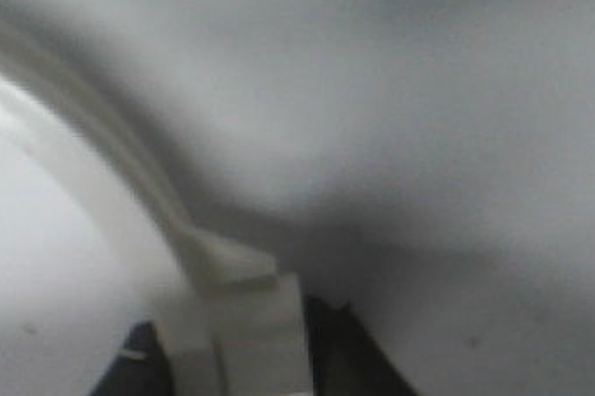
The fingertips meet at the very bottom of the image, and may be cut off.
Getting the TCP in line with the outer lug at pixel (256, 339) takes 0.0 cm to the right and 0.8 cm up.
